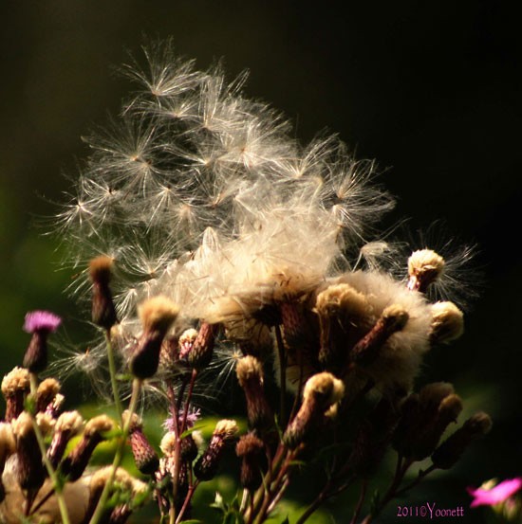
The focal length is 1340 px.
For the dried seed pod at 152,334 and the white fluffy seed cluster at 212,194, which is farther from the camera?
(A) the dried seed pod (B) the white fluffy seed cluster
B
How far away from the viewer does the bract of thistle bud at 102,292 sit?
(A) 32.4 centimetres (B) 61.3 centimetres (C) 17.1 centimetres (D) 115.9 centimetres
A
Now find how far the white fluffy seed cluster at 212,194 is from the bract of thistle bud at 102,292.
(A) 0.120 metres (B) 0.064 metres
B
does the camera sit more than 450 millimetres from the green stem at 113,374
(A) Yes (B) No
B
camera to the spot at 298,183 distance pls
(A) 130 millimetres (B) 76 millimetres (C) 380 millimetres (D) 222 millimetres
C
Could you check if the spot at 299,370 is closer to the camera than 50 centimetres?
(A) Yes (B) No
A
